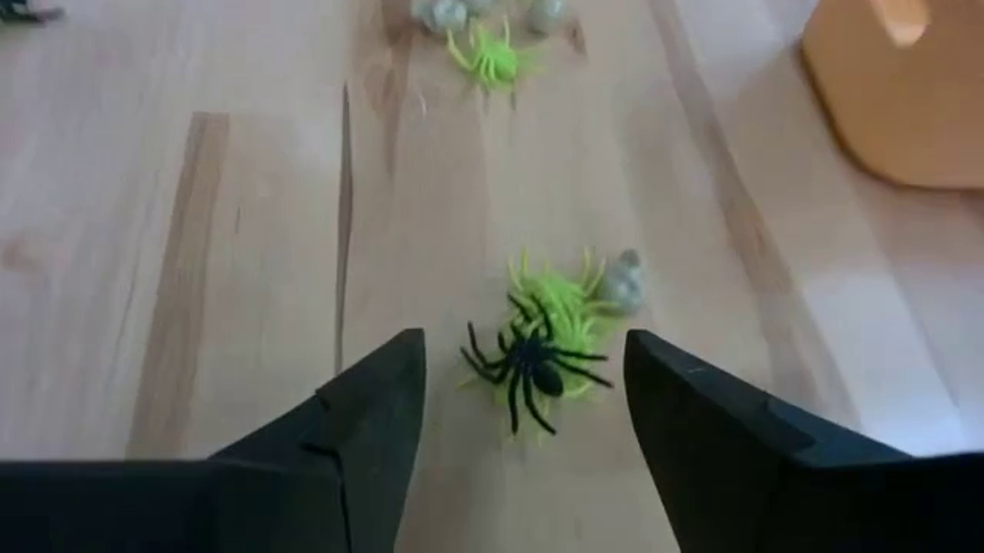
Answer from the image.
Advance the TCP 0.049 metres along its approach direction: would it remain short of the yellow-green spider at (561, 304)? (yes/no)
No
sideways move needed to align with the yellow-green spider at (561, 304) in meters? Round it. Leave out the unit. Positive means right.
0.01
